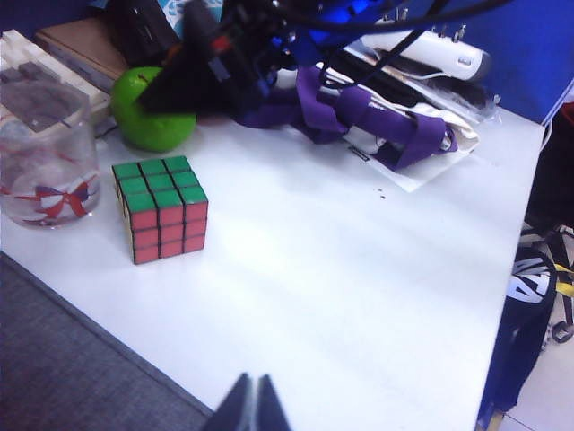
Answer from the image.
[request] What is the distance between the camera and the spot at (x=542, y=30)? A rough figure will do. Tell me briefly.
[reply] Maybe 60 centimeters.
[request] Between the spot at (x=444, y=40) and the spot at (x=66, y=309), what's the distance? A rough figure will do. Tell me briefly.
[reply] About 52 centimeters.
[request] Tell me how far into the scene the spot at (x=444, y=40) sits, measured from the camera. A rough figure will do. Tell me briefly.
[reply] Somewhere near 54 centimeters.
[request] Say the depth of the spot at (x=66, y=309). A rough figure will do. Tell me briefly.
[reply] 27 centimeters or so.
[request] Are the camera and the spot at (x=365, y=167) separated by more than 73 centimeters? Yes or no?
[reply] No.
